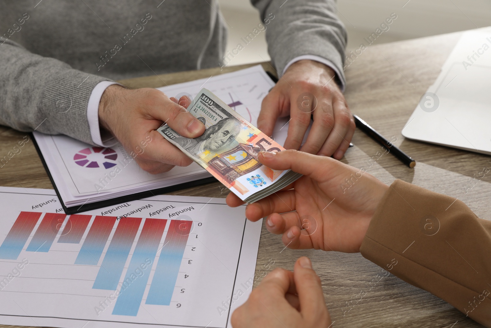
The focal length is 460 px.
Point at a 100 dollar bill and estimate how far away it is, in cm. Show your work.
Pixel: (231, 149)
Edges: (188, 110), (279, 189)
Size in pixels = sqrt((279 - 188)**2 + (189 - 110)**2) = 121 px
Actual size ~ 14.3 cm
Depth = focal length * actual size / size in pixels = 460 * 14.3 / 121 = 54.4 cm
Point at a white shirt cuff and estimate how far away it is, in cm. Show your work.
Pixel: (95, 115)
Edges: (97, 83), (99, 145)
Size in pixels = sqrt((99 - 97)**2 + (145 - 83)**2) = 62 px
Actual size ~ 8.0 cm
Depth = focal length * actual size / size in pixels = 460 * 8.0 / 62 = 59.4 cm
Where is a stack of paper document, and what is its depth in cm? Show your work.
Pixel: (122, 171)
Edges: (57, 189), (273, 85)
Size in pixels = sqrt((273 - 57)**2 + (189 - 85)**2) = 240 px
Actual size ~ 30.7 cm
Depth = focal length * actual size / size in pixels = 460 * 30.7 / 240 = 58.8 cm
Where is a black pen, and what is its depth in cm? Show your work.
Pixel: (384, 142)
Edges: (353, 117), (414, 166)
Size in pixels = sqrt((414 - 353)**2 + (166 - 117)**2) = 78 px
Actual size ~ 10.4 cm
Depth = focal length * actual size / size in pixels = 460 * 10.4 / 78 = 61.3 cm
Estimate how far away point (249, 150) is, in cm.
54.8
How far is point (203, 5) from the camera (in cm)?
83.9
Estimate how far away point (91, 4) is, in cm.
76.3
